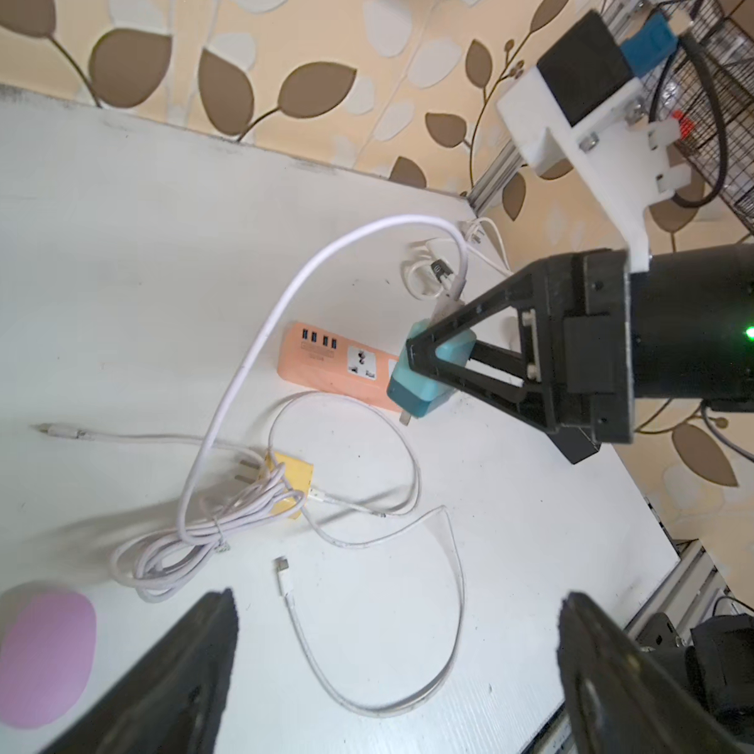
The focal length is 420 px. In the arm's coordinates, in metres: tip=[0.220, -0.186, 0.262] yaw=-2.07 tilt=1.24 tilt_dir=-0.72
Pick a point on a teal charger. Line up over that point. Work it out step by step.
Teal charger: at (415, 392)
Spot straight below the gripper: (179, 704)
Gap right in the picture ≈ 0.050 m
Gap up in the picture ≈ 0.121 m
Picture right, in the arm's axes = (cos(yaw), sin(yaw)) = (cos(-2.07), sin(-2.07)) = (-0.479, -0.878)
Picture up, in the arm's axes = (-sin(yaw), cos(yaw)) = (0.878, -0.479)
Move = gap right · picture right + gap up · picture up = 0.050 · (-0.479, -0.878) + 0.121 · (0.878, -0.479) = (0.082, -0.102) m
Goal = tip + move = (0.220, -0.186) + (0.082, -0.102) = (0.302, -0.288) m
Distance to move = √(0.082² + (-0.102)²) = 0.131 m
Lined up before the move (within 0.02 m)? 0.131 ≥ 0.02, so no
